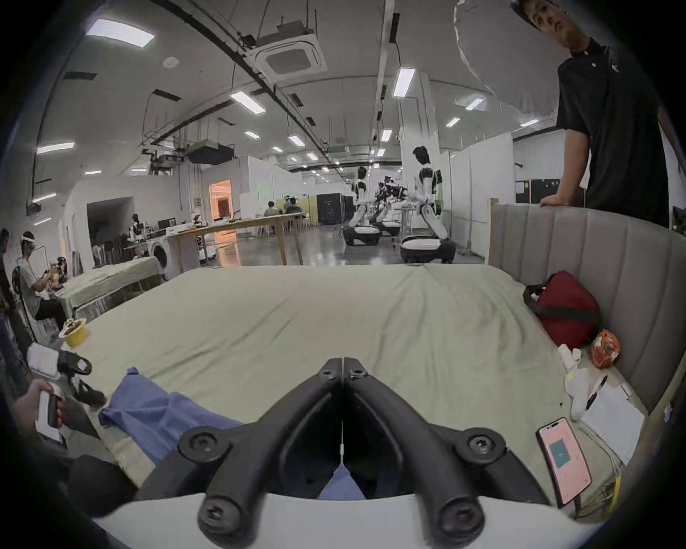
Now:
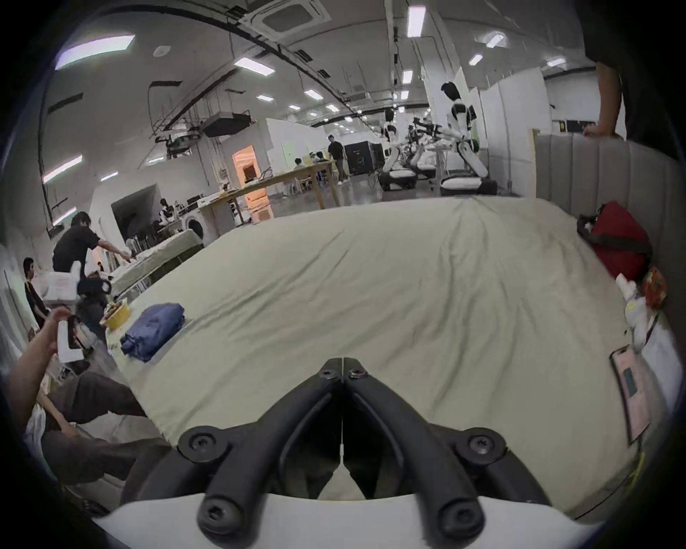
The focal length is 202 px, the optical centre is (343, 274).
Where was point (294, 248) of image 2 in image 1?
[243, 308]
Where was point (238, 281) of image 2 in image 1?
[188, 332]
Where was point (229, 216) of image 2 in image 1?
[194, 249]
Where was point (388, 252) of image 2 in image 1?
[326, 326]
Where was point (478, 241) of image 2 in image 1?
[414, 318]
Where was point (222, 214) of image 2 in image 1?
[187, 246]
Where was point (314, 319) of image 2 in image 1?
[247, 387]
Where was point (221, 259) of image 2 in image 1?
[177, 302]
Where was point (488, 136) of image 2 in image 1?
[453, 198]
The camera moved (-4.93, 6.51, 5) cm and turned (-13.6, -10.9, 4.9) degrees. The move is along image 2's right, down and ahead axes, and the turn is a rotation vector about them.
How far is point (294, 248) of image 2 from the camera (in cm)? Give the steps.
Match in image 1: (243, 308)
Lens distortion: too large to triangulate
Estimated depth ≈ 67.1 cm
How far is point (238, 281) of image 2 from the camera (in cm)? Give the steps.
Match in image 1: (188, 332)
Lens distortion: too large to triangulate
Estimated depth ≈ 55.8 cm
